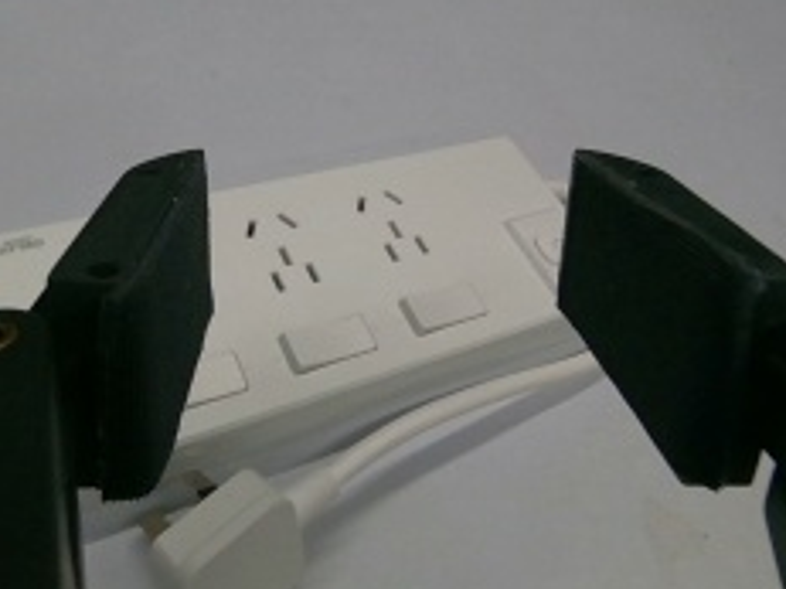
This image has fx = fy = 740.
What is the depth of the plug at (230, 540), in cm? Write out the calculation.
Actual size ≈ 3.8 cm
Edges: (156, 547), (302, 535)
Size in pixels = √((302 − 156)² + (547 − 535)²) = 146 px
Depth = focal length × actual size / size in pixels = 740 × 3.8 / 146 = 19.3 cm
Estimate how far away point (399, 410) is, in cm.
24.2
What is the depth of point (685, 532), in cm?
24.0
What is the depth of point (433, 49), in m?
0.391
